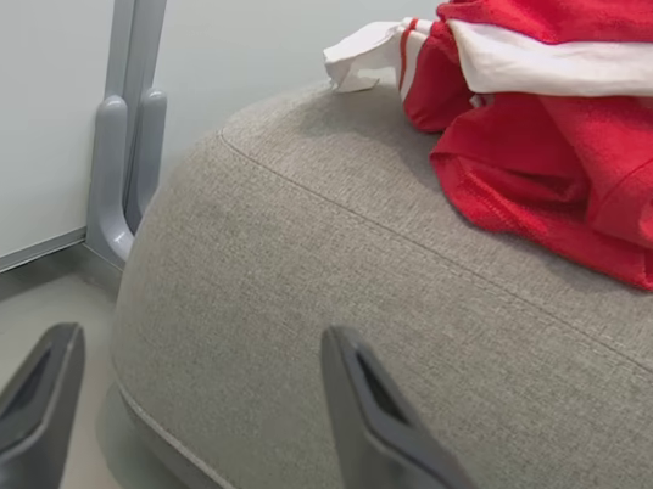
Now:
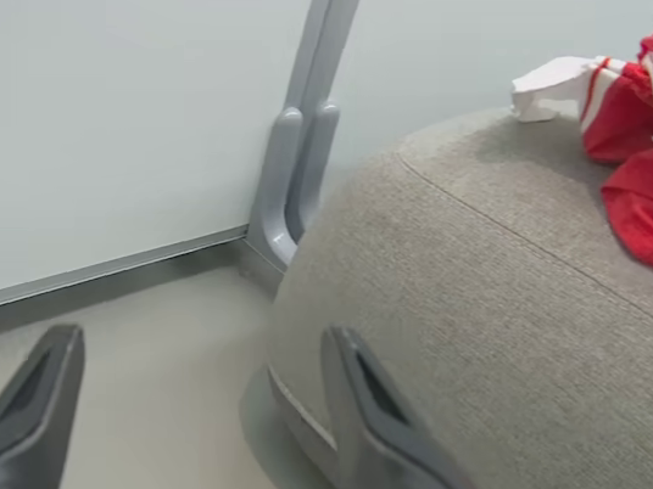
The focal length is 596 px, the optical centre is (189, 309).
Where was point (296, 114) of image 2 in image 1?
[120, 103]
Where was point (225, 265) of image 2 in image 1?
[69, 273]
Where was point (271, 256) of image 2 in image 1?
[114, 258]
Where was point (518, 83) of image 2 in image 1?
[329, 53]
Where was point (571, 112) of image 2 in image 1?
[390, 79]
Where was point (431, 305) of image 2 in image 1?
[274, 299]
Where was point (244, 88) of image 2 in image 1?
[57, 77]
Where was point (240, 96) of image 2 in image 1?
[55, 87]
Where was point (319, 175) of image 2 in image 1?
[155, 168]
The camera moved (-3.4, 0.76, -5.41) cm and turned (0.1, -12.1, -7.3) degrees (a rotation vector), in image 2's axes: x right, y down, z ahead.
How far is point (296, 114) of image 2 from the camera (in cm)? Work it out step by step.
Match in image 1: (120, 103)
Lens distortion: small
Without the rotation = (120, 103) rotated by (-0.1, 12.1, 7.3) degrees = (273, 105)
Parallax in x = 273 - 296 = -23 px
Pixels from centre = 273 - 189 = 84 px
Depth = (focal length * move right - pixels from centre * move ahead) / parallax = (596 * (-3.4) - 84 * (-5.41)) / (-23) = (-2026.4 - (-454.44)) / (-23) = -1571.96 / (-23) = 68.3 cm
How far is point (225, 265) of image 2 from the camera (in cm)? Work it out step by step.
Match in image 1: (69, 273)
Lens distortion: small
Without the rotation = (69, 273) rotated by (-0.1, 12.1, 7.3) degrees = (201, 268)
Parallax in x = 201 - 225 = -24 px
Pixels from centre = 201 - 189 = 12 px
Depth = (focal length * move right - pixels from centre * move ahead) / parallax = (596 * (-3.4) - 12 * (-5.41)) / (-24) = (-2026.4 - (-64.92)) / (-24) = -1961.48 / (-24) = 81.7 cm
